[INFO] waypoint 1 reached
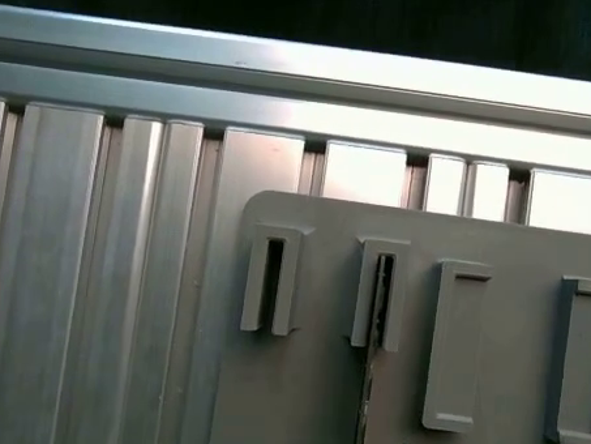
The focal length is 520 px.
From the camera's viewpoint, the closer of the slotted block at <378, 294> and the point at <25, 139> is the slotted block at <378, 294>.
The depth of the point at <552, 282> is 18.4 cm.
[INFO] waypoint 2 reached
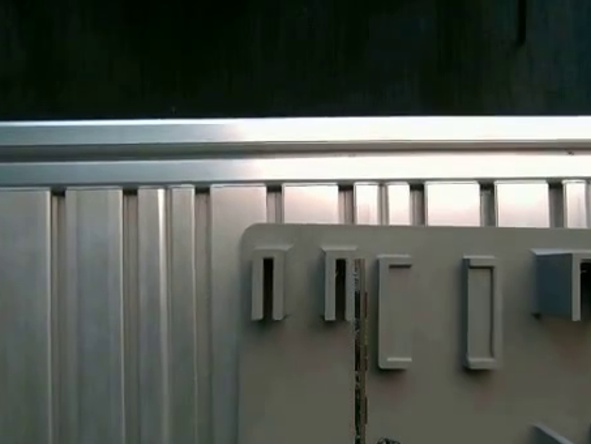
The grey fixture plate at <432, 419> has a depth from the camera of 26.9 cm.
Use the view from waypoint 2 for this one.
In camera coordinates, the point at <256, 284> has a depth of 25.5 cm.
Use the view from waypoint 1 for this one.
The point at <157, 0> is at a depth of 107.3 cm.
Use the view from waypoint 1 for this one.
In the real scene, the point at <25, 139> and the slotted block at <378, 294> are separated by 14.9 cm, point to point.
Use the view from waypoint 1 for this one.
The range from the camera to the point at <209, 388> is 19.4 cm.
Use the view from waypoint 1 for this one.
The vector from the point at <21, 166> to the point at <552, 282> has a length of 20.6 cm.
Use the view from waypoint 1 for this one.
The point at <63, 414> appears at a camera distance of 19.7 cm.
